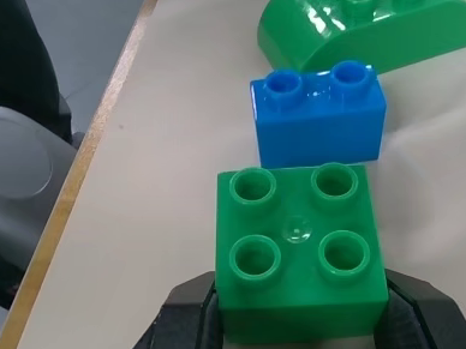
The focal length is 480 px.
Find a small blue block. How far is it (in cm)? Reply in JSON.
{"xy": [316, 112], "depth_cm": 11.2}
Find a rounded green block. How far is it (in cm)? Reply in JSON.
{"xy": [371, 13], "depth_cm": 12.9}
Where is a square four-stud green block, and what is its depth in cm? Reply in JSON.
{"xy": [299, 254], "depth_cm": 8.6}
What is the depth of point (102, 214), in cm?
12.5
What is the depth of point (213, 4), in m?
0.182
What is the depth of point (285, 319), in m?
0.087
